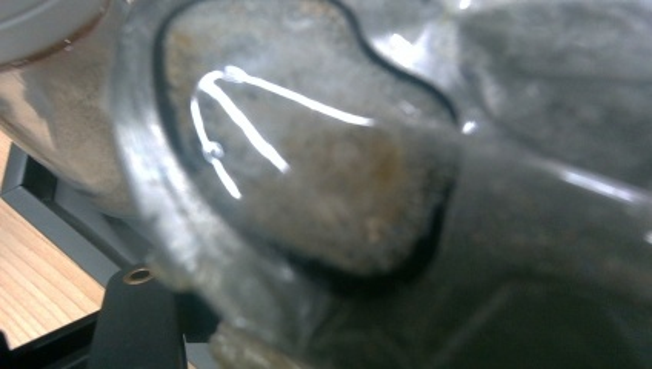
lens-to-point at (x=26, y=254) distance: 27cm.
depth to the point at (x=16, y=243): 28cm.
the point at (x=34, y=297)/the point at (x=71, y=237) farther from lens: The point at (x=34, y=297).
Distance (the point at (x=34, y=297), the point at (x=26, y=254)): 4cm.
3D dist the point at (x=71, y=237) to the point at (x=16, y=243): 19cm.
